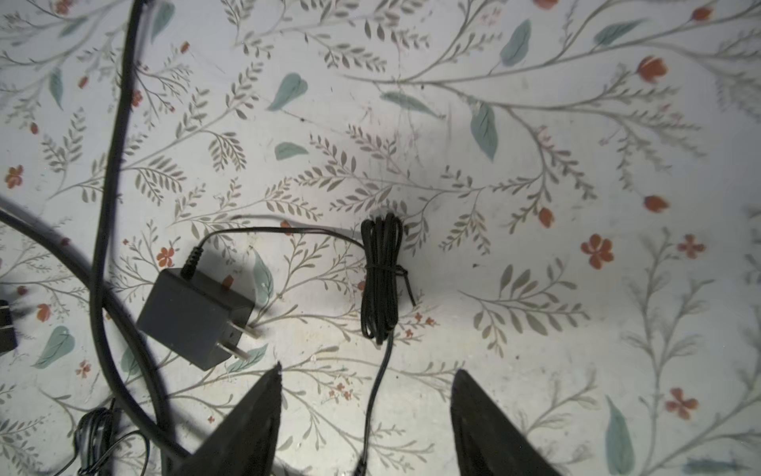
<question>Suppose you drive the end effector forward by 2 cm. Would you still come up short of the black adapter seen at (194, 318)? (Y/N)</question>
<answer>Y</answer>
